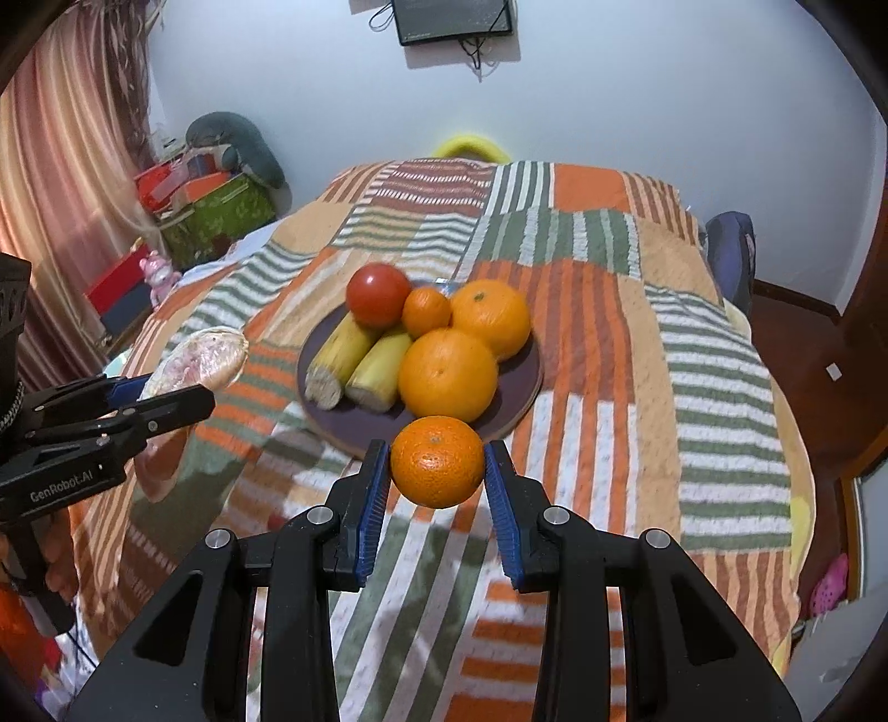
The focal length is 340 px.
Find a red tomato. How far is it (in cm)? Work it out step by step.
Position in the image: (379, 294)
Edge pixels: (364, 327), (388, 263)
Size in pixels = √((388 − 364)² + (327 − 263)²) = 68 px
Actual size ≈ 5.0 cm
Distance from the camera = focal length × actual size ÷ size in pixels = 340 × 5.0 ÷ 68 = 25.0 cm
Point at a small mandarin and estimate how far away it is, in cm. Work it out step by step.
Position in the image: (425, 311)
Edge pixels: (402, 319), (449, 300)
Size in pixels = √((449 − 402)² + (319 − 300)²) = 51 px
Actual size ≈ 3.5 cm
Distance from the camera = focal length × actual size ÷ size in pixels = 340 × 3.5 ÷ 51 = 23.3 cm
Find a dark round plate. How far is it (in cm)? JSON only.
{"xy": [521, 382], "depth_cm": 24.2}
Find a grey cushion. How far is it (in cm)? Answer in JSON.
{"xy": [236, 141], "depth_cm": 109.7}
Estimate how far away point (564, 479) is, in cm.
19.9
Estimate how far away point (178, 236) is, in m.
1.19
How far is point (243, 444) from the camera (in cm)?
23.9
